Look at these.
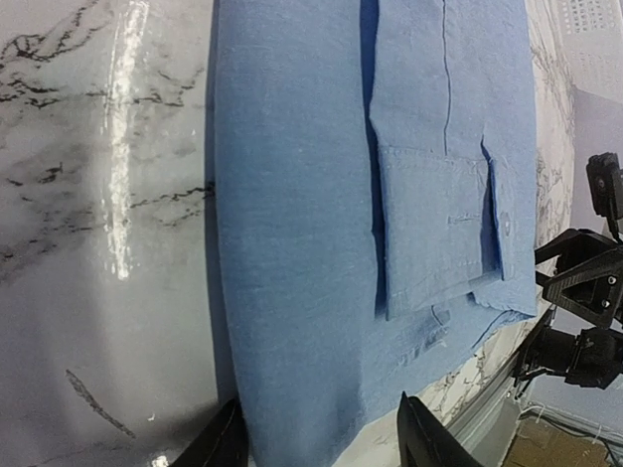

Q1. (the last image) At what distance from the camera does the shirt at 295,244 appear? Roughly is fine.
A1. Roughly 84 mm from the viewpoint.

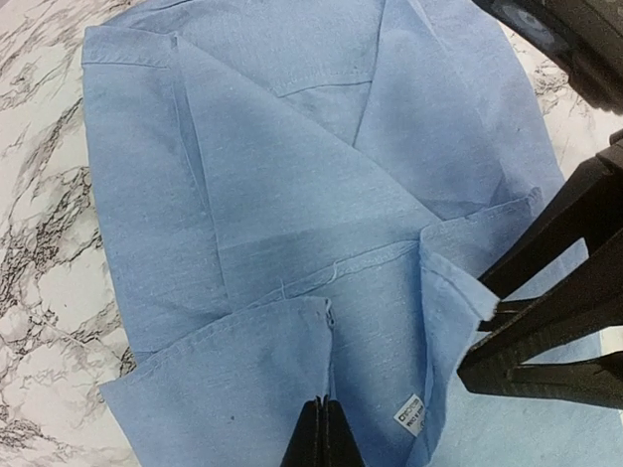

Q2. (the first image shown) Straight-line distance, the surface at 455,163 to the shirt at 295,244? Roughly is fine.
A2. approx 82 mm

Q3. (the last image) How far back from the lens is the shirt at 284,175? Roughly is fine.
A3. The depth is 151 mm.

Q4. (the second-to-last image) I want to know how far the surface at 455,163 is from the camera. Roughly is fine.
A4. Roughly 127 mm.

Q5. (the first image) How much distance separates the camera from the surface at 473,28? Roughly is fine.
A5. The surface at 473,28 sits about 137 mm away.

